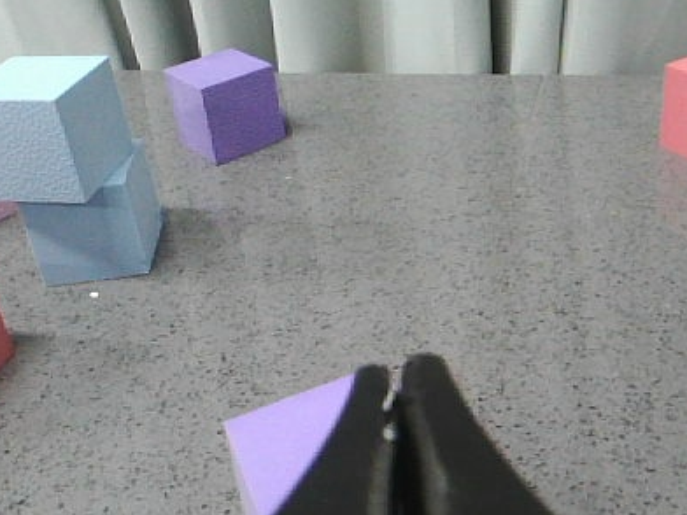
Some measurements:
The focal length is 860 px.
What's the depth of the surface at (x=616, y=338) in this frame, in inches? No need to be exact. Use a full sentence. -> Relative to the camera, the surface at (x=616, y=338) sits at a depth of 16 in.
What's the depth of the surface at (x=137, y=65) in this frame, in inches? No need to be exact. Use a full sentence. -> Relative to the camera, the surface at (x=137, y=65) sits at a depth of 33 in.
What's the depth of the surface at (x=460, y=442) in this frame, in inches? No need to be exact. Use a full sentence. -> Relative to the camera, the surface at (x=460, y=442) sits at a depth of 4 in.
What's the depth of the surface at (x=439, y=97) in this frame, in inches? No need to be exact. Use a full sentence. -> Relative to the camera, the surface at (x=439, y=97) sits at a depth of 27 in.
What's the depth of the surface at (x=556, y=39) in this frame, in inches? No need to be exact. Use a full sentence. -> Relative to the camera, the surface at (x=556, y=39) sits at a depth of 27 in.
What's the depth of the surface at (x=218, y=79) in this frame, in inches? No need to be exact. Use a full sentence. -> Relative to the camera, the surface at (x=218, y=79) sits at a depth of 24 in.
